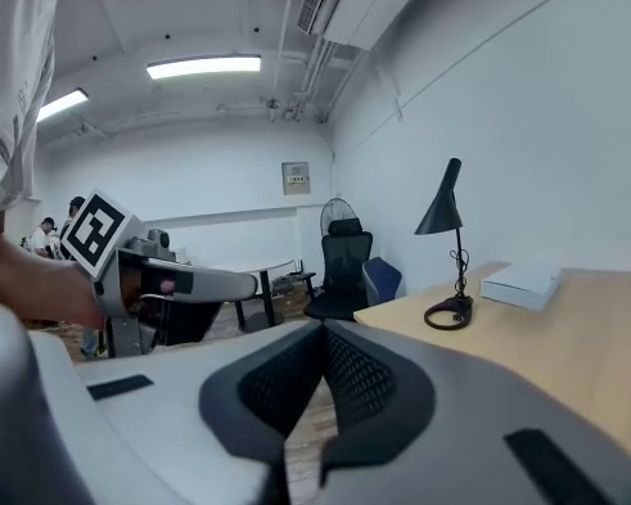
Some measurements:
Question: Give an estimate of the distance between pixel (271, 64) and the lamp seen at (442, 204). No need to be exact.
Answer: roughly 9ft

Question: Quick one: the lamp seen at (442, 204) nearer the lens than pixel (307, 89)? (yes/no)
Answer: Yes.

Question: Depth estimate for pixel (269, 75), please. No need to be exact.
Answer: Somewhere near 6ft.

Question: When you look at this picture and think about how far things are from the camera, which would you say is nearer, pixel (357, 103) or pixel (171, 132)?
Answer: The nearer one is pixel (357, 103).

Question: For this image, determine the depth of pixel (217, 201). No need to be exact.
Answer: About 9ft.

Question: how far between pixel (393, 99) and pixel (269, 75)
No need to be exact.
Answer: About 6ft.

